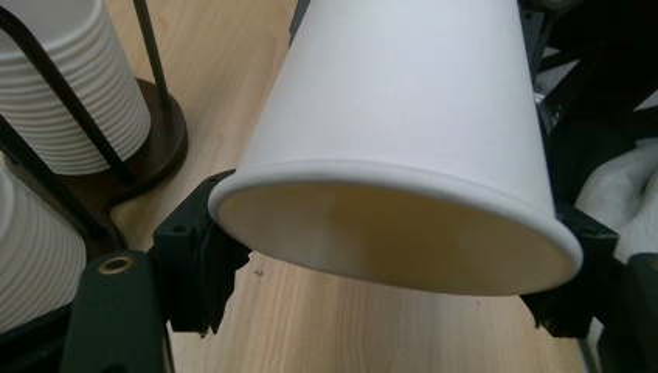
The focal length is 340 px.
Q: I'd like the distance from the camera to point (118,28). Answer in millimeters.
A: 297mm
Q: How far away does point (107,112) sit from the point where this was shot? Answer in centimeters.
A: 18.6cm
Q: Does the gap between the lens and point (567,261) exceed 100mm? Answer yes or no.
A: No
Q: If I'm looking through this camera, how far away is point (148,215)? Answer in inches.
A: 8.3in
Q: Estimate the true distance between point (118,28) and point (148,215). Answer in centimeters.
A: 19.4cm
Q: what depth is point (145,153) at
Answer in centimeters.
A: 22.1cm
